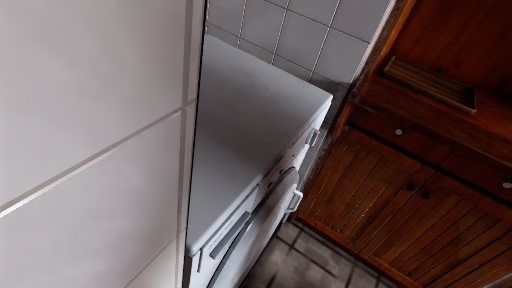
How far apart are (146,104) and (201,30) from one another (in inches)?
1.91

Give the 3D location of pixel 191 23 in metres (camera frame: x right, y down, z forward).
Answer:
(-0.032, -0.059, 0.138)

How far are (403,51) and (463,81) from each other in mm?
245

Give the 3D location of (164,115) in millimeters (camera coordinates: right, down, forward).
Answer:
(-51, -16, 156)

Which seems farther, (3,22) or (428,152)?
(428,152)

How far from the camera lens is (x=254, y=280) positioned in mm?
1262

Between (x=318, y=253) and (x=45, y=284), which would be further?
(x=318, y=253)

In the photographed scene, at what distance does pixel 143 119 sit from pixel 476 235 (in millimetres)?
1259

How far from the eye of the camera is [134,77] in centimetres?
12.4

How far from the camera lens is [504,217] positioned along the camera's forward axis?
923mm

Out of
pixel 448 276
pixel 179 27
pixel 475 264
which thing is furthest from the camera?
pixel 448 276

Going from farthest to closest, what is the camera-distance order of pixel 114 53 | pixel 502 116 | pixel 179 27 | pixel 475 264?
pixel 475 264 → pixel 502 116 → pixel 179 27 → pixel 114 53

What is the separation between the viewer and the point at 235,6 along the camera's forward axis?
969 millimetres

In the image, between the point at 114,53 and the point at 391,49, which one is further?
the point at 391,49

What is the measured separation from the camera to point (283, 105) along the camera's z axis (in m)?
0.714

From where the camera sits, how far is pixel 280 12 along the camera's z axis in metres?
0.896

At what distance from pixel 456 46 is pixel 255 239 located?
0.997 m

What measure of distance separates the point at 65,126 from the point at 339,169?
1163mm

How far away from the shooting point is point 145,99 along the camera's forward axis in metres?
0.137

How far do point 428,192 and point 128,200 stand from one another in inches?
43.72

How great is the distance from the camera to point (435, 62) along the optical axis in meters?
1.090

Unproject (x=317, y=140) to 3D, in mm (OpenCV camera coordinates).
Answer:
(232, -13, 1063)

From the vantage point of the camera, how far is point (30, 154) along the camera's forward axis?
101 mm
